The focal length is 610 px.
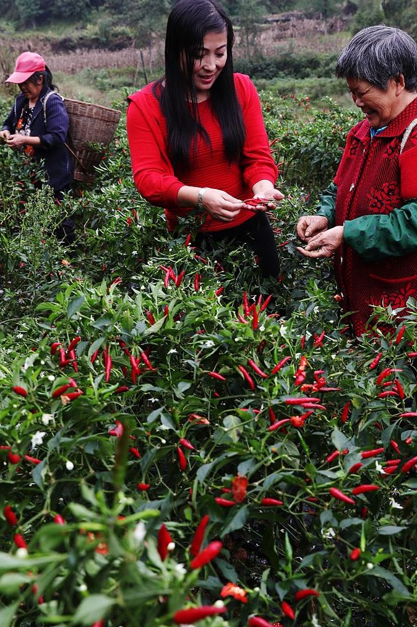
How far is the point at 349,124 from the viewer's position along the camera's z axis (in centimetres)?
455

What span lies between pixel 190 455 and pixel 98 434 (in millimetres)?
180

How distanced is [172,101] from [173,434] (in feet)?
4.66

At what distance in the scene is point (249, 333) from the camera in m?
1.31

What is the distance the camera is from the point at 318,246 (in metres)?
2.04

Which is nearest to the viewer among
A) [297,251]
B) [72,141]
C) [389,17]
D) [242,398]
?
[242,398]

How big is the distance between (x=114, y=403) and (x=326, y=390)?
0.43 m

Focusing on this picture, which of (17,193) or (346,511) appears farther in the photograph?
(17,193)

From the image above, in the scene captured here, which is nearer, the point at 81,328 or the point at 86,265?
the point at 81,328

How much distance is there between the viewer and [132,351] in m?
1.33

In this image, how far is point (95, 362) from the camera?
131cm

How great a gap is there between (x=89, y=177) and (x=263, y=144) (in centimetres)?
255

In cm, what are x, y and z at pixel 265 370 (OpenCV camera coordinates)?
(12, 12, 134)

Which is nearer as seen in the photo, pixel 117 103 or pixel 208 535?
pixel 208 535

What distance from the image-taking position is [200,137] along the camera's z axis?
230 centimetres

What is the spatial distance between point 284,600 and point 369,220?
1152 millimetres

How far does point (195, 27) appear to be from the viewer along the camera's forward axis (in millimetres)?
2078

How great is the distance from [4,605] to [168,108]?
5.62 feet

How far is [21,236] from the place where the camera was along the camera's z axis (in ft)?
9.34

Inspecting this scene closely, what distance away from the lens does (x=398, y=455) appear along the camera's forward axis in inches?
48.5

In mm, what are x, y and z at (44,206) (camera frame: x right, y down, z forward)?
(-842, -553, 3133)

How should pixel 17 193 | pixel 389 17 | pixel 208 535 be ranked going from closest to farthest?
pixel 208 535 → pixel 17 193 → pixel 389 17

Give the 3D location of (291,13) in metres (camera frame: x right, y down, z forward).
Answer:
(4.95, -17.94, 35.84)
